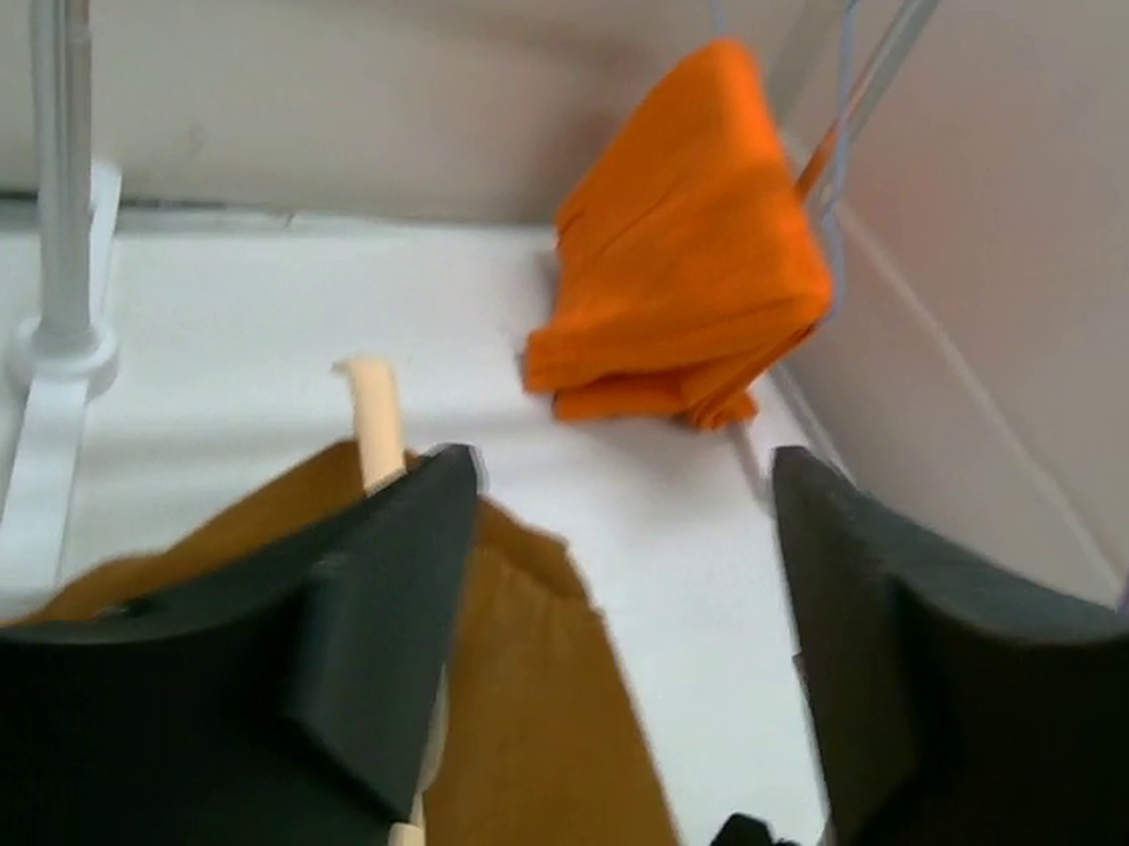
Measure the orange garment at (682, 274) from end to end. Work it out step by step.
Real span: about 27.3 cm
Edges: (581, 418), (778, 140)
Span in pixels = sqrt((778 - 581)^2 + (418 - 140)^2) = 341 px
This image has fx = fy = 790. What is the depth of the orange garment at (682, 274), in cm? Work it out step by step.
Distance = focal length * real span / span in pixels = 790 * 27.3 / 341 = 63.2 cm
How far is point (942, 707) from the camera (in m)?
0.067
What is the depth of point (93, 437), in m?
0.501
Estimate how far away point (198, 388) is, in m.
0.554
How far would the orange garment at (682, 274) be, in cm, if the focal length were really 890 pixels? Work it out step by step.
Distance = focal length * real span / span in pixels = 890 * 27.3 / 341 = 71.3 cm
